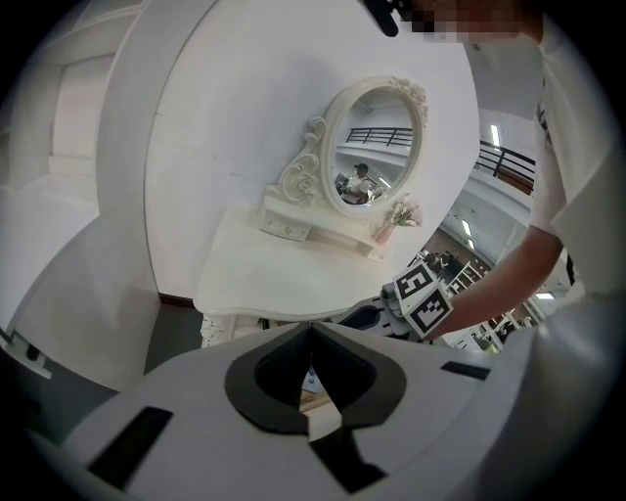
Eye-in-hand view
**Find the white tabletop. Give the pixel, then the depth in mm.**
(284, 273), 372 millimeters

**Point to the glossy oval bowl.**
no glossy oval bowl visible

